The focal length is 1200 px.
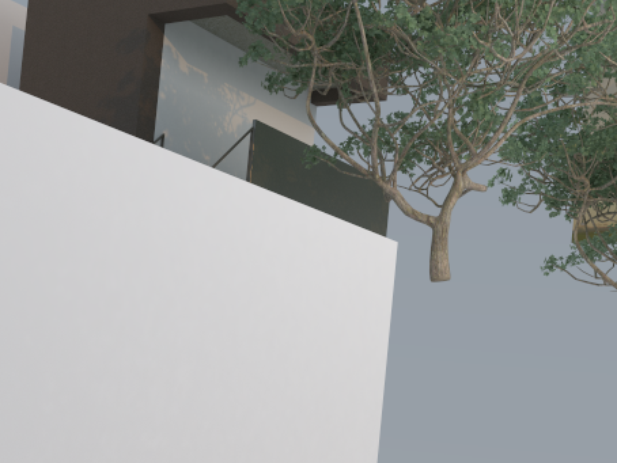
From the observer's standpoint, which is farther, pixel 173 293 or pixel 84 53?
pixel 84 53

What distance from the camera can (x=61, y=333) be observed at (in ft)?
18.3

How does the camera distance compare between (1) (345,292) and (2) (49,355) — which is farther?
(1) (345,292)

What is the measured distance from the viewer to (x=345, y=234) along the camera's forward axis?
804cm

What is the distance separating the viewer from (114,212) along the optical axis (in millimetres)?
5942

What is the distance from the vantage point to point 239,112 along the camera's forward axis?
14.4m

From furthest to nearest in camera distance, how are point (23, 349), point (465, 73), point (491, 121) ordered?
point (491, 121)
point (465, 73)
point (23, 349)

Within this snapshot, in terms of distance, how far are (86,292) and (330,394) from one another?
257 cm

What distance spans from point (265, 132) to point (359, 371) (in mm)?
4925

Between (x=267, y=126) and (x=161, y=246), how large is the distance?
6519mm

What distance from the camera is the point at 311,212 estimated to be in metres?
7.65

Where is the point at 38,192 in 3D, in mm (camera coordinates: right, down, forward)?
(-1233, -185, 5465)

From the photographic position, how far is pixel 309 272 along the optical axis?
7621mm

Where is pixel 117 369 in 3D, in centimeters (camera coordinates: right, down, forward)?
(-96, 69, 594)

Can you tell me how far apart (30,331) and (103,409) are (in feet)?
2.20

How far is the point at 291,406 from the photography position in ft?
24.4

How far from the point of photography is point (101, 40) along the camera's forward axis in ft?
43.0

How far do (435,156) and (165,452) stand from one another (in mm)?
6278

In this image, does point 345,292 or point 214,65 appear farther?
point 214,65

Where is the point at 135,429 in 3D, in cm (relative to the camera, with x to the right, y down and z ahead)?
(-89, 101, 606)

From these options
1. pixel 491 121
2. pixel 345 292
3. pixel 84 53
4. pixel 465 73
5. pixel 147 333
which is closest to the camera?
pixel 147 333

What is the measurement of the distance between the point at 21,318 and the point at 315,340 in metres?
2.73

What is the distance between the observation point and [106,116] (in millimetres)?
12881
